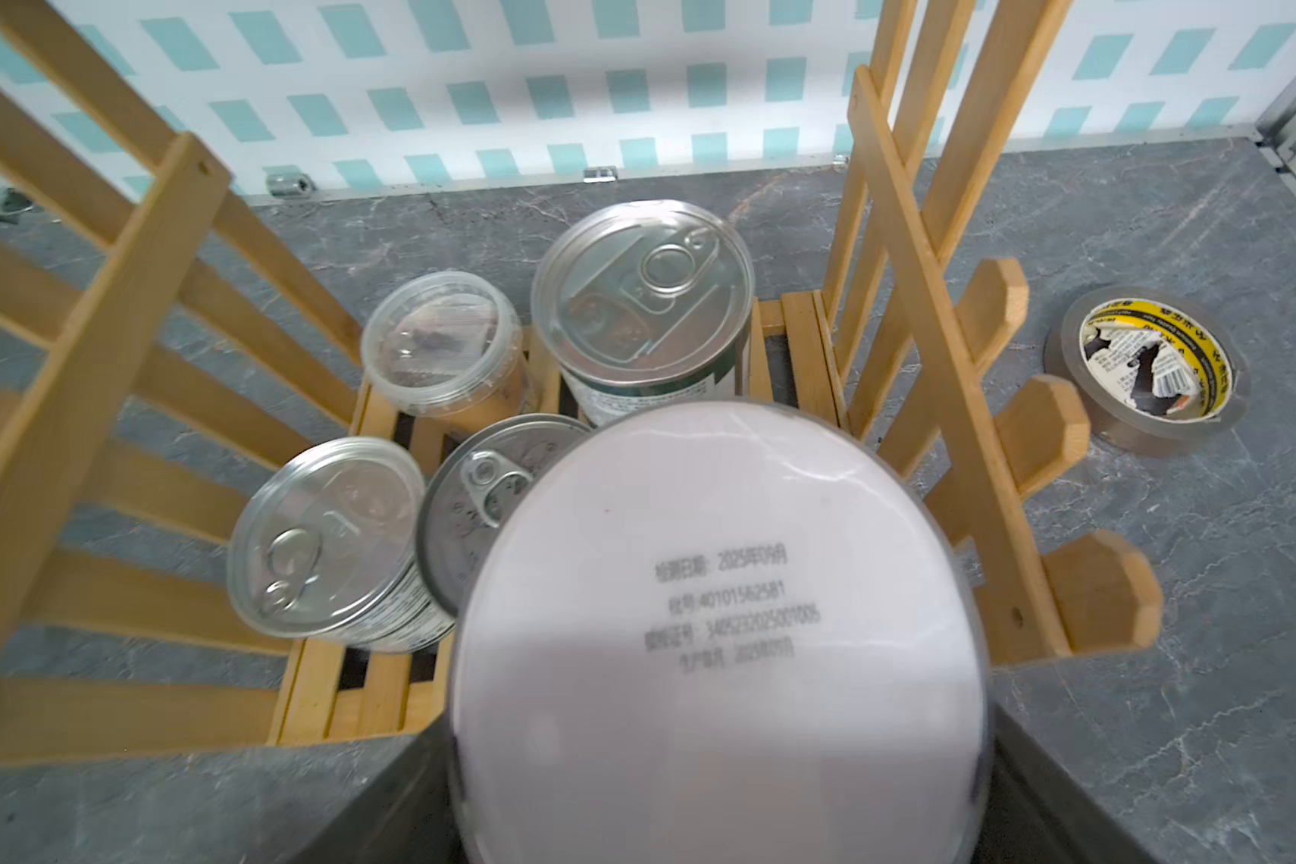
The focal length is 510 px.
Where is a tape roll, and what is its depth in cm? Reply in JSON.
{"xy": [1155, 364], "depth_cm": 29.6}
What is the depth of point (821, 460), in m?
0.10
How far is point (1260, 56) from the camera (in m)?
0.40
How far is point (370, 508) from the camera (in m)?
0.21
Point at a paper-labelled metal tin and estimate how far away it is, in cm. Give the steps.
Location: (644, 279)
Endpoints: (537, 329), (753, 285)
Span in the image = √((753 − 537)² + (329 − 285)²) = 220 px
Real span ≈ 7.5 cm
Distance from the camera = focal length × real span / span in the image = 510 × 7.5 / 220 = 17.4 cm
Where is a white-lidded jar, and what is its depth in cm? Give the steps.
Location: (442, 358)
Endpoints: (429, 274), (456, 428)
Span in the image = √((456 − 429)² + (428 − 274)²) = 156 px
Real span ≈ 7.3 cm
Distance from the camera = focal length × real span / span in the image = 510 × 7.3 / 156 = 23.9 cm
